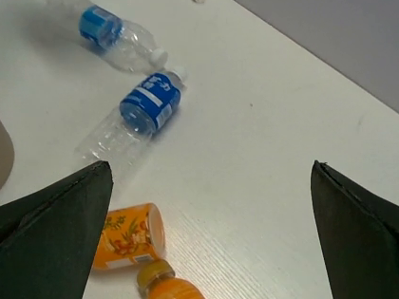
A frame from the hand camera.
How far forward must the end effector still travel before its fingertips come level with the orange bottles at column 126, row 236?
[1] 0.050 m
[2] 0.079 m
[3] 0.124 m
[2] 0.079 m

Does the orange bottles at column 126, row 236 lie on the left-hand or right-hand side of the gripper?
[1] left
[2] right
[1] left

